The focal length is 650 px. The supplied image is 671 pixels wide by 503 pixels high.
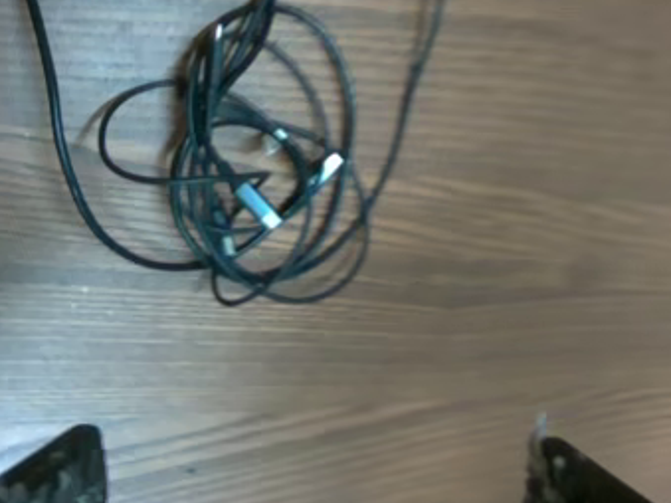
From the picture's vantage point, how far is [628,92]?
49.6 centimetres

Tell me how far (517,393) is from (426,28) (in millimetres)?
291

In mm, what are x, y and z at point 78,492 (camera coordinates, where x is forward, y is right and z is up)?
(86, -35, -32)

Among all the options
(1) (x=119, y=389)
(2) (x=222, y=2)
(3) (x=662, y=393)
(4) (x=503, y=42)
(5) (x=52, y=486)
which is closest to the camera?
(5) (x=52, y=486)

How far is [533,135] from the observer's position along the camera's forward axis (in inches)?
18.27

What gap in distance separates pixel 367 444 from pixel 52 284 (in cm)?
24.3

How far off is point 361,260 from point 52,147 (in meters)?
0.198

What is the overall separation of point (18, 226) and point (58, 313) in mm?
52

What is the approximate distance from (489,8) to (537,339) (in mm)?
253

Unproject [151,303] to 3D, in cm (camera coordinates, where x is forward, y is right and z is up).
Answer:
(37.0, -10.6, -3.0)

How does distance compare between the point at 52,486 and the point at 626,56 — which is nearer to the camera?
the point at 52,486

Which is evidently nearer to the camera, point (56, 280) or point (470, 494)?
point (56, 280)

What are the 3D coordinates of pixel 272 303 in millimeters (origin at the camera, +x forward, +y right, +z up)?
(404, -40, -33)

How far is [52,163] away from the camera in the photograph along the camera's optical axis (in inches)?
12.98

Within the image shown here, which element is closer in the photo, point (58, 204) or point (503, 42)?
point (58, 204)

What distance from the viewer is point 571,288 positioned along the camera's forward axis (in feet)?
1.692

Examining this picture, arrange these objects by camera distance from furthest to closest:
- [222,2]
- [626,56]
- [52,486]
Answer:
[626,56] → [222,2] → [52,486]

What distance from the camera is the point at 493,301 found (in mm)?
483

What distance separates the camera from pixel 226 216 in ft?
1.233

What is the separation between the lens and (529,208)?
478 millimetres

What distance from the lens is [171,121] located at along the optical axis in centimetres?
35.1

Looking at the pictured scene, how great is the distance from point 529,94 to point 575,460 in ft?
1.342

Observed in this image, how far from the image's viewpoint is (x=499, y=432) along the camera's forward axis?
1.699ft
